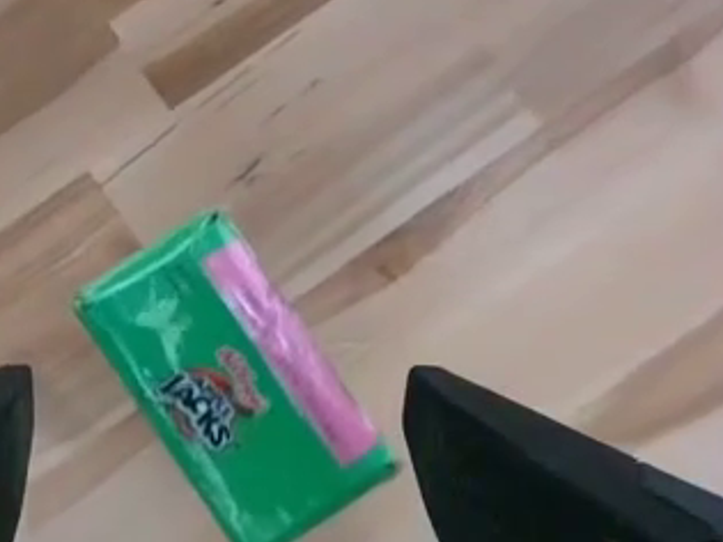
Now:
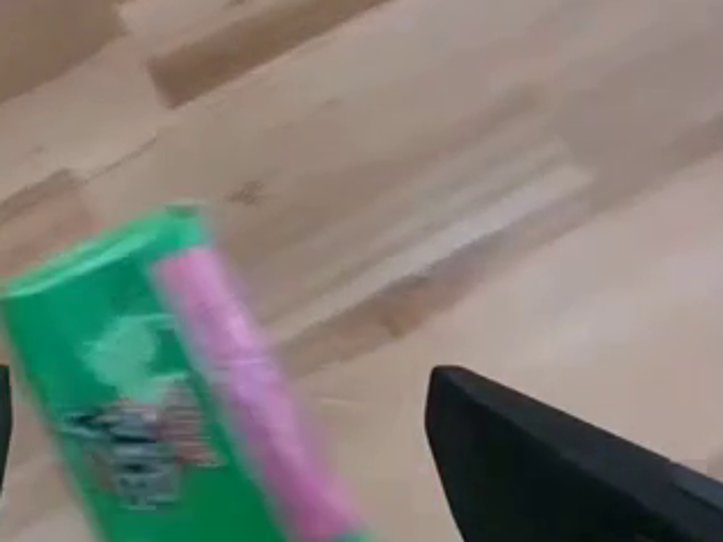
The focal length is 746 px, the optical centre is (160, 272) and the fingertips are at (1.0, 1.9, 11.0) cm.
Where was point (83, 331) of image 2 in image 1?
[150, 321]
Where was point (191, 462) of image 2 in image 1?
[249, 409]
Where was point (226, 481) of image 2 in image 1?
[277, 419]
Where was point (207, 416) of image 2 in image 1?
[257, 373]
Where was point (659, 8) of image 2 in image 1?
out of view
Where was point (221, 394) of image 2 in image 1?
[266, 355]
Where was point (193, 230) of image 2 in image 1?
[225, 230]
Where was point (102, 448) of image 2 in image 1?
[179, 408]
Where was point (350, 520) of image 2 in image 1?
[376, 436]
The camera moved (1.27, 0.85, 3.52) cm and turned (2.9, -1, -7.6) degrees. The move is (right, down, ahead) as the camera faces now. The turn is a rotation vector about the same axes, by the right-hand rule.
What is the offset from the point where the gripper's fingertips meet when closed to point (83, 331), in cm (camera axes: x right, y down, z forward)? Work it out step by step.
Same point in image 1: (150, 321)
Lens distortion: small
Corrected for the turn = (150, 321) rotated by (-2.9, 1, 7.6) degrees = (154, 358)
Disparity in x = 154 - 83 = 71 px
Pixels from centre = 154 - 160 = -6 px
Depth = (focal length · move right - pixels from centre · move ahead) / disparity = (746 · 1.27 - (-6) · 3.52) / 71 = (947.42 - (-21.12)) / 71 = 968.54 / 71 = 13.6 cm
Right of the camera = (x - centre x) · depth / focal length = (83 - 160) · 13.6 / 746 = -1.4 cm
Down from the camera = (y - centre y) · depth / focal length = (331 - 272) · 13.6 / 746 = 1.1 cm
From the fingertips = (right, down, depth) - fingertips = (-1.4, 1.1, 13.6) - (1.0, 1.9, 11.0) = (-2.4, -0.8, 2.6) cm
Would the fingertips close on that exact spot? no
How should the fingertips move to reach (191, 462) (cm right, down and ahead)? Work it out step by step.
Same point in image 1: (249, 409)
Lens distortion: small
Corrected for the turn = (249, 409) rotated by (-2.9, 1, 7.6) degrees = (242, 460)
Disparity in x = 242 - 191 = 51 px
Pixels from centre = 242 - 160 = 82 px
Depth = (focal length · move right - pixels from centre · move ahead) / disparity = (746 · 1.27 - 82 · 3.52) / 51 = (947.42 - 288.64) / 51 = 658.78 / 51 = 12.9 cm
Right of the camera = (x - centre x) · depth / focal length = (191 - 160) · 12.9 / 746 = 0.5 cm
Down from the camera = (y - centre y) · depth / focal length = (462 - 272) · 12.9 / 746 = 3.3 cm
From the fingertips = (right, down, depth) - fingertips = (0.5, 3.3, 12.9) - (1.0, 1.9, 11.0) = (-0.5, 1.4, 1.9) cm
Would the fingertips close on that exact spot? no
